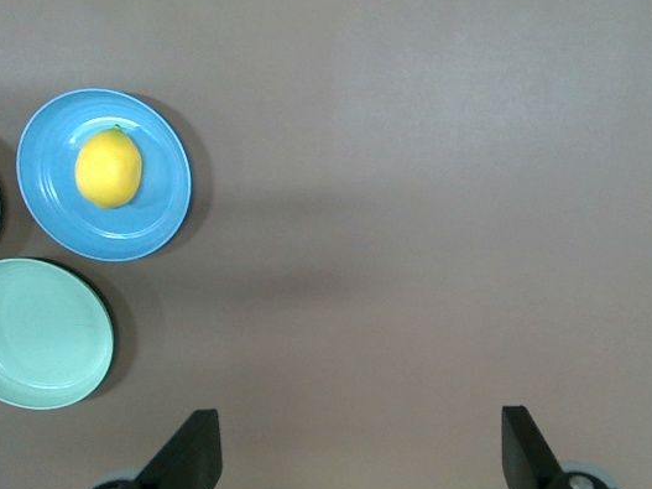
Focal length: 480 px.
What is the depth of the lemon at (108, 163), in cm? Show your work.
Physical size: about 8.5 cm
Edge pixels: (108, 130), (108, 208)
Size in pixels = 208 - 130 = 78 px
Distance from the camera = focal length * physical size / size in pixels = 480 * 8.5 / 78 = 52.3 cm
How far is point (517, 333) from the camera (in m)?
0.61
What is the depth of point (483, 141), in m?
0.57
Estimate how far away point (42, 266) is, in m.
0.58
